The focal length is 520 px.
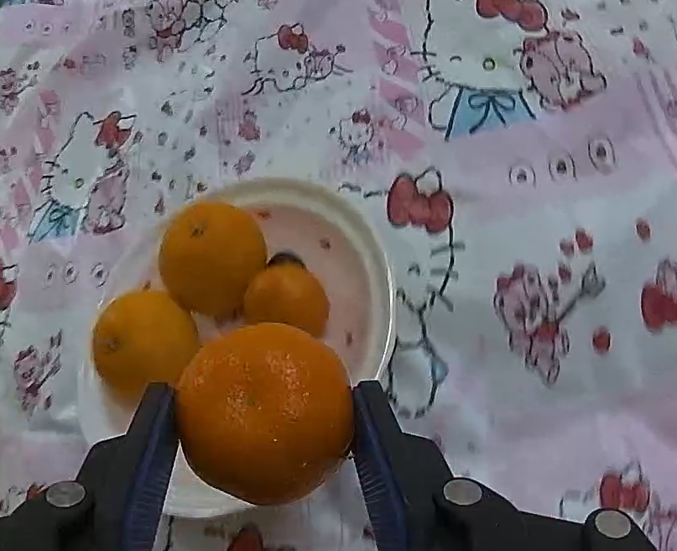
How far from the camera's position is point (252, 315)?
0.258 meters

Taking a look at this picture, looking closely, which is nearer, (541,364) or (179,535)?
(541,364)

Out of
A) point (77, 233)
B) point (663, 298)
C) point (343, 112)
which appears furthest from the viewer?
point (77, 233)

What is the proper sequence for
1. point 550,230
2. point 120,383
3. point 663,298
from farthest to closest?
point 120,383, point 550,230, point 663,298

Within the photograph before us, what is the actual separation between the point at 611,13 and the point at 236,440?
30.6 cm

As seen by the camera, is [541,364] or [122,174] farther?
[122,174]

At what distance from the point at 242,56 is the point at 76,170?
0.172 m

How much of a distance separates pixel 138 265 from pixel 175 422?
0.233 metres

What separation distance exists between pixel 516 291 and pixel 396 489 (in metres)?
0.164

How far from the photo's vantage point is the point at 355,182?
30.0 cm

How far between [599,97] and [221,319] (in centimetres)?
24.7

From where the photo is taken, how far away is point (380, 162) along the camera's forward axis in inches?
11.72

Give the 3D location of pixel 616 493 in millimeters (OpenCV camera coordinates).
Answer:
(120, 90, 182)

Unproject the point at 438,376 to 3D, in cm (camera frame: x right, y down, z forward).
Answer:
(4.7, 4.6, 23.4)

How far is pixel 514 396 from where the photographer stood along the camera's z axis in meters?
0.219

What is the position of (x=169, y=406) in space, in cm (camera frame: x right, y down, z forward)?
(-3.7, 2.9, 10.8)

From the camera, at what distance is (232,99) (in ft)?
1.124

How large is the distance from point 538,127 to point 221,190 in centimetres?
19.3

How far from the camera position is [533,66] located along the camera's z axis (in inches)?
10.75

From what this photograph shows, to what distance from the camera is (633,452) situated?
0.188 m

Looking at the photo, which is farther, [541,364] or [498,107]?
[498,107]

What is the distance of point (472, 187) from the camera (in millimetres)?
261

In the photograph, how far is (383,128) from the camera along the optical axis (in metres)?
0.306
